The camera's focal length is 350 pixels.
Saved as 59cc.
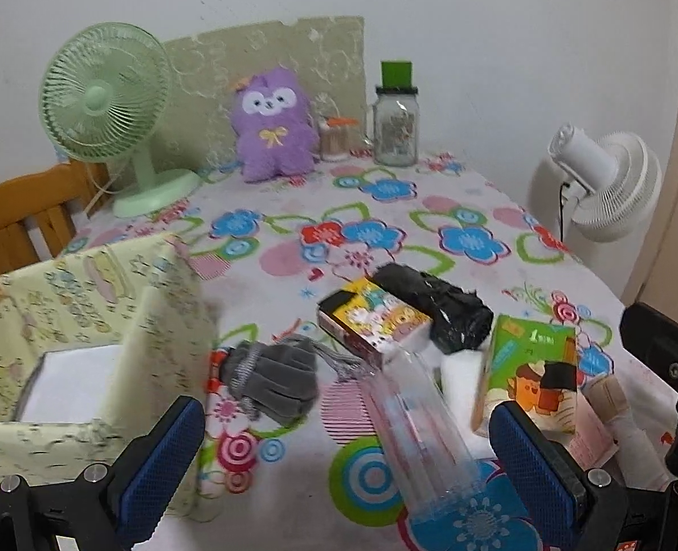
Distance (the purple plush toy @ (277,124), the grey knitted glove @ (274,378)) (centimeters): 45.9
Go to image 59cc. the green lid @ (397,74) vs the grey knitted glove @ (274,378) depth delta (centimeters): 30.0
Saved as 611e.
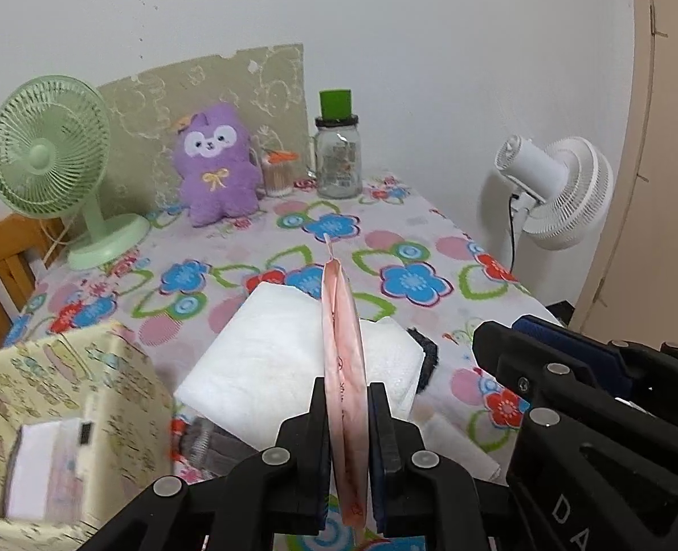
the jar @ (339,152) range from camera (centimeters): 55.6
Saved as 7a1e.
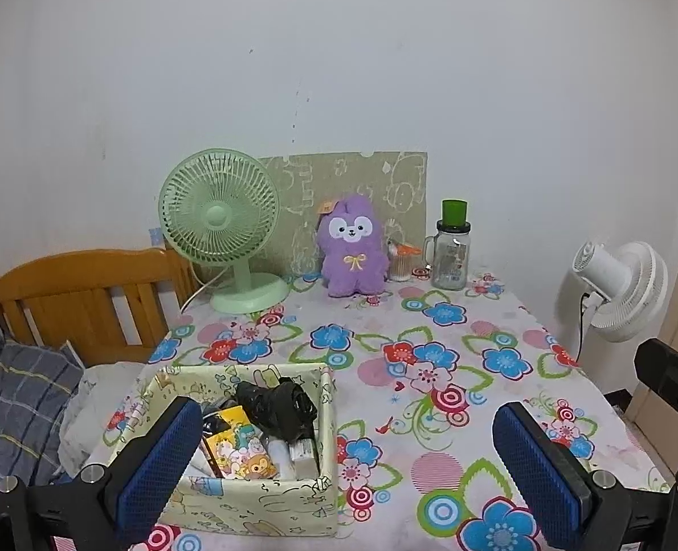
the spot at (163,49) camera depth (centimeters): 62.4
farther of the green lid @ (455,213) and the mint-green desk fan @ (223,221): green lid
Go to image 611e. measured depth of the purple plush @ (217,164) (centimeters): 52.9
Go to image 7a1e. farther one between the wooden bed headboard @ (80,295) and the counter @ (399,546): wooden bed headboard
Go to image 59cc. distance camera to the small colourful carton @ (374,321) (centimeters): 24.6
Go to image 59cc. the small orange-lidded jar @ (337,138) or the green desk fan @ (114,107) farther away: small orange-lidded jar
